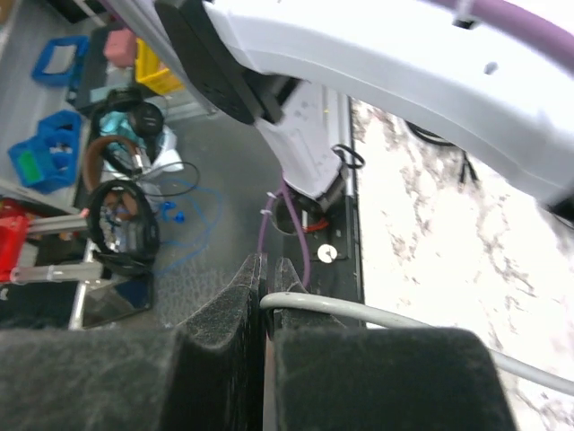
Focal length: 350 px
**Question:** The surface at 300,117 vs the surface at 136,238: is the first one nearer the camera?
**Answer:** yes

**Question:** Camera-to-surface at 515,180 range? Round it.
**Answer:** 14 cm

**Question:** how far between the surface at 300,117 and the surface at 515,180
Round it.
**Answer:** 21 cm

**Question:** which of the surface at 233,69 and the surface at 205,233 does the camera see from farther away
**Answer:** the surface at 205,233

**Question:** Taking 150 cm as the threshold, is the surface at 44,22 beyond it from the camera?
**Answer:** yes

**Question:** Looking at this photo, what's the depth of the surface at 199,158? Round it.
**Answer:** 75 cm

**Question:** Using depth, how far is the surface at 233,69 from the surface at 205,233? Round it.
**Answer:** 49 cm

